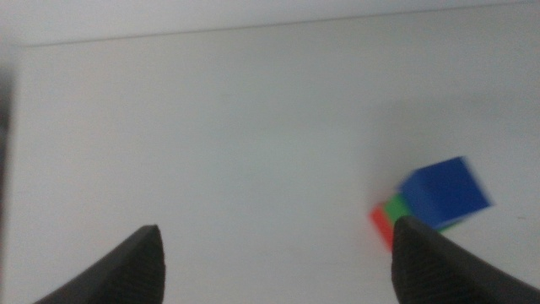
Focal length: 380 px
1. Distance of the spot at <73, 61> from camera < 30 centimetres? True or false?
False.
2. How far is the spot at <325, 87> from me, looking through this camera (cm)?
56.0 centimetres.
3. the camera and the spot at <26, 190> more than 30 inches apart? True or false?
False.
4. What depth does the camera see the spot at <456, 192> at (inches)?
13.1 inches.
